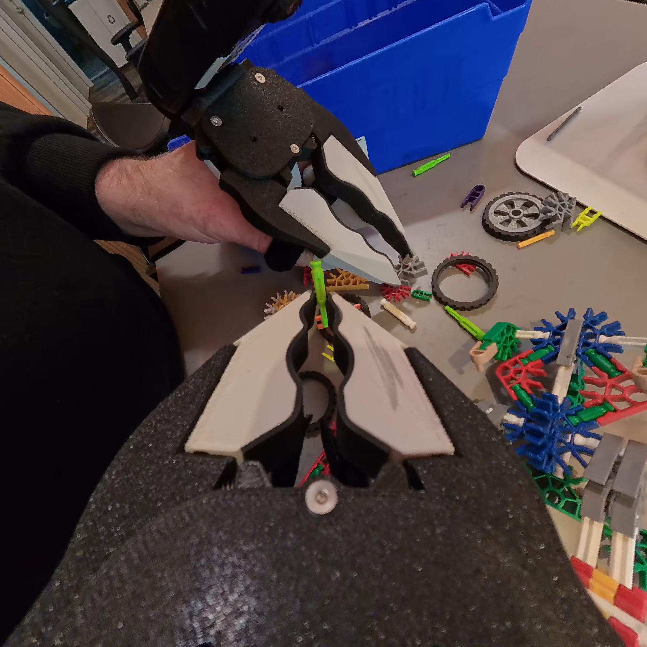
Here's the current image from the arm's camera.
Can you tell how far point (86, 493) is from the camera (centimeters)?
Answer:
roughly 16.1 cm
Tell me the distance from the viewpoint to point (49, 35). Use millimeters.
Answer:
roughly 3494 mm
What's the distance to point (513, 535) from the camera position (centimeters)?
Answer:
roughly 5.0 cm
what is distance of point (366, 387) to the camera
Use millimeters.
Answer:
roughly 80 mm
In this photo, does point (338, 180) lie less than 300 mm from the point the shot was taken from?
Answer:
yes
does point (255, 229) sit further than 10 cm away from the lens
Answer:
yes
